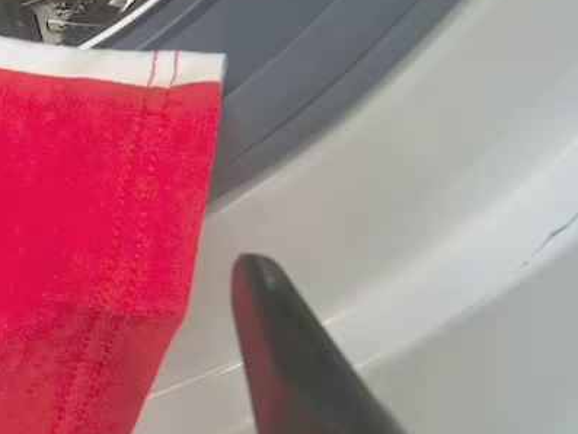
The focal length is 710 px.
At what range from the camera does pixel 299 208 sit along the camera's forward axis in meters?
0.221

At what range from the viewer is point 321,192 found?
0.220m

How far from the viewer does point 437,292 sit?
0.838 feet

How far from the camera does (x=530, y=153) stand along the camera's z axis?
9.13 inches

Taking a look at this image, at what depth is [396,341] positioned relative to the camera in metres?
0.260

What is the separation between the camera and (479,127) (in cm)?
22.0
